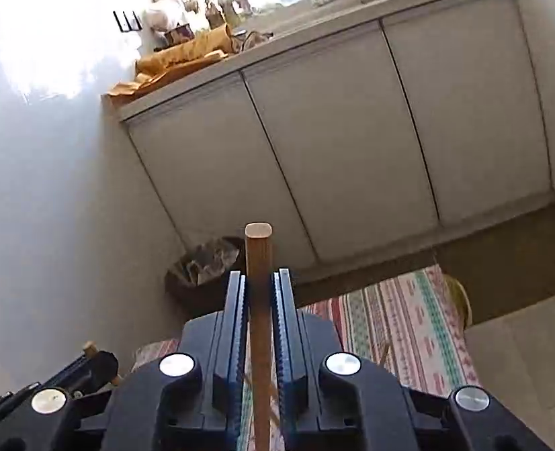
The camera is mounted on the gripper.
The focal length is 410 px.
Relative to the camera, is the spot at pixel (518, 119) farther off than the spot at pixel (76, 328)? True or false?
True.

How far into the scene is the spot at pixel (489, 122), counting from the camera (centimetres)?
The distance between the lens and the spot at pixel (489, 122) is 106.3 centimetres.

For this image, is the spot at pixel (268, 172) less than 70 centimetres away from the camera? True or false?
False.

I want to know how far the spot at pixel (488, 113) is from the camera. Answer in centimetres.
The distance from the camera to the spot at pixel (488, 113) is 105.0 centimetres.

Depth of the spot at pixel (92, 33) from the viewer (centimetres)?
From the lens, the spot at pixel (92, 33) is about 111.1 centimetres away.

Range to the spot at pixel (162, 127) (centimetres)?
From the lens, the spot at pixel (162, 127) is about 118.0 centimetres away.

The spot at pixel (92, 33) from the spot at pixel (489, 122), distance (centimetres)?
The distance from the spot at pixel (92, 33) to the spot at pixel (489, 122) is 124.6 centimetres.

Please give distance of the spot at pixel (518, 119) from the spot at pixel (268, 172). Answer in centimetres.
The vector from the spot at pixel (518, 119) to the spot at pixel (268, 172) has a length of 77.4 centimetres.

